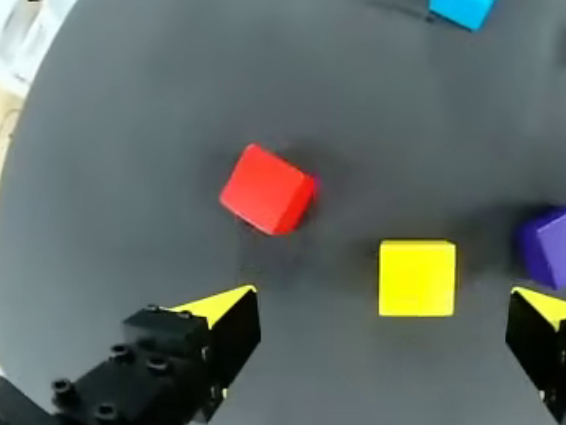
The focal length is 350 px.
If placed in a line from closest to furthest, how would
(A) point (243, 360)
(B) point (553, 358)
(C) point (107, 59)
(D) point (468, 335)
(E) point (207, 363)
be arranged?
(B) point (553, 358) < (E) point (207, 363) < (A) point (243, 360) < (D) point (468, 335) < (C) point (107, 59)

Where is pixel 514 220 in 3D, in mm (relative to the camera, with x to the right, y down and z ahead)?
(110, 7, 140)

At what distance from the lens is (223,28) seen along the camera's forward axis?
0.196 m

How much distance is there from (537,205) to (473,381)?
98 mm

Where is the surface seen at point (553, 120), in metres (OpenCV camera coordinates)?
(0.137, -0.045, 0.132)

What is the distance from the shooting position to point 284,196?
0.146 m

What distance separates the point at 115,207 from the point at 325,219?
0.472ft

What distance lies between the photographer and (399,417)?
0.156 meters

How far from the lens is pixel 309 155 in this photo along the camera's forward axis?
6.85 inches

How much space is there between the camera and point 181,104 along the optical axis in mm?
202

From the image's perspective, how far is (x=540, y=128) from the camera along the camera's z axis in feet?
0.443

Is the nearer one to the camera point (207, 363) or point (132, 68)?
point (207, 363)

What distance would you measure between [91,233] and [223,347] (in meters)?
0.182

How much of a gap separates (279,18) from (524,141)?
156 mm

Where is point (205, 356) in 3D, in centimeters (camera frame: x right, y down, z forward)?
(-2.2, 3.7, 8.3)

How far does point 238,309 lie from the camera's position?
10.4cm

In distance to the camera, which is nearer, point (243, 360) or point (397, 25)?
point (243, 360)

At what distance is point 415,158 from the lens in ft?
0.514

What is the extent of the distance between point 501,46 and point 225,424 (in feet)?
0.905

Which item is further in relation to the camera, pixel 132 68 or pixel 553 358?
pixel 132 68

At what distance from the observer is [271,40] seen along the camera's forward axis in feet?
0.605

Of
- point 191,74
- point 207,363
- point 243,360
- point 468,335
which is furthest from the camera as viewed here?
point 191,74

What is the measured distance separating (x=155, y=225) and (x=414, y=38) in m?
0.185
